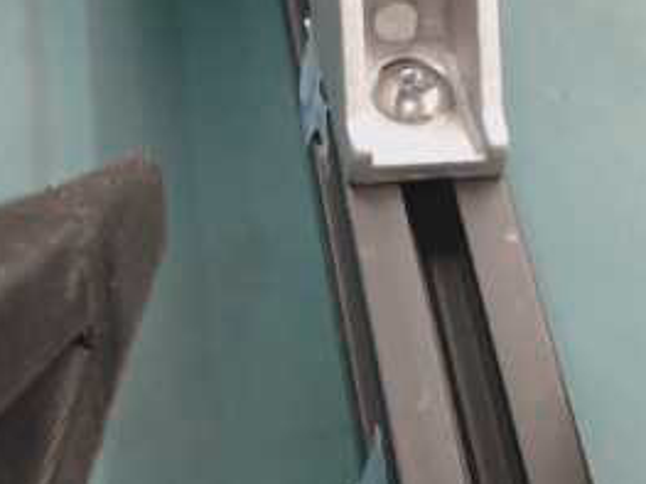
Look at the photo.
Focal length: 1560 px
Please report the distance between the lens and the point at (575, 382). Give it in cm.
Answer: 20.9 centimetres
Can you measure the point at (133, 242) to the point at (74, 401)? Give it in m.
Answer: 0.019 metres
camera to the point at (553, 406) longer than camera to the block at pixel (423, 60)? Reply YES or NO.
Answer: NO
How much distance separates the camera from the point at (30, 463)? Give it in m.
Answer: 0.143 metres
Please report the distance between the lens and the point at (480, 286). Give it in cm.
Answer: 17.1 centimetres
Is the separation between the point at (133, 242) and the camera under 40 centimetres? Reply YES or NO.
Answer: YES
